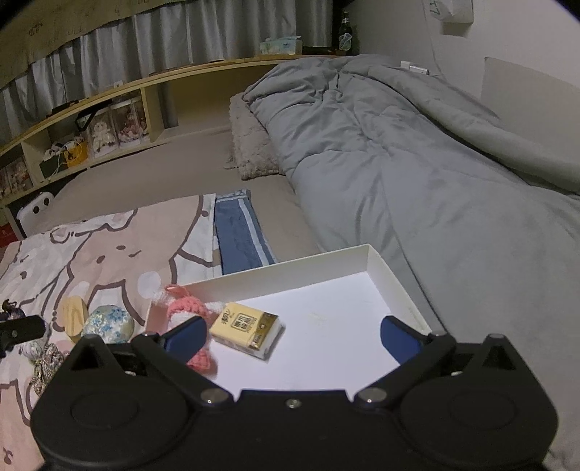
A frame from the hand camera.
Q1. the depth at the surface at x=201, y=398?
A1. About 0.053 metres

Q2. distance from the surface at x=153, y=342 to the surface at x=526, y=286?
A2. About 0.305 metres

Q3. Could you tell me how far apart the surface at x=313, y=42 and the surface at x=359, y=236 really are?
A3. About 1.240 metres

Q4. How far back from the lens is the surface at x=359, y=236?
A4. About 0.402 metres

Q5. Is the surface at x=313, y=42 or the surface at x=526, y=286 the nearer one?
A5. The surface at x=526, y=286

Q6. I'm trying to figure out if the surface at x=153, y=342 or the surface at x=454, y=249 is closer to the camera. Which?
A6. The surface at x=153, y=342

